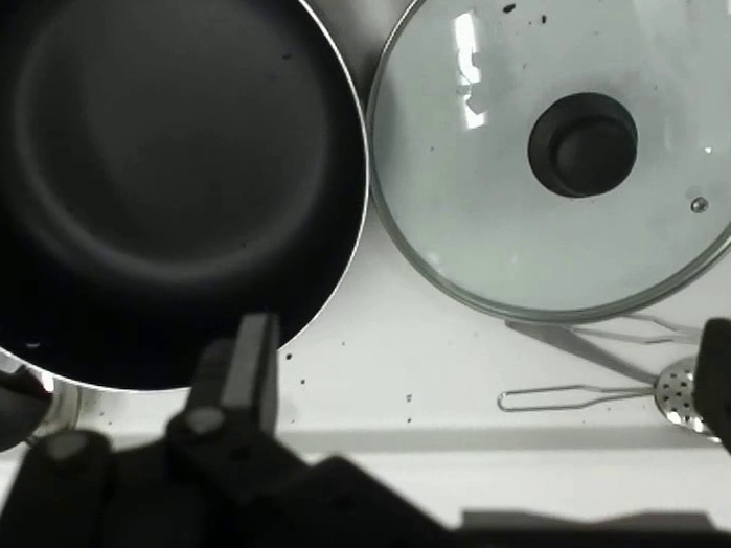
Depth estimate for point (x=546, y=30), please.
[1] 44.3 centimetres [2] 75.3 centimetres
1
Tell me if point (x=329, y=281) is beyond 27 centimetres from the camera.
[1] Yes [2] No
1
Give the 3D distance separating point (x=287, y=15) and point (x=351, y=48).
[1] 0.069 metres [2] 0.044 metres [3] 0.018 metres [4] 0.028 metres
2
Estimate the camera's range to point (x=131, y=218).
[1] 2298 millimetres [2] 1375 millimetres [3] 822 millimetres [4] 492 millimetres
4
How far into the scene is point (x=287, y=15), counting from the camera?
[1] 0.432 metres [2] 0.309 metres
1
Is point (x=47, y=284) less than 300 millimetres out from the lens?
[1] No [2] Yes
1
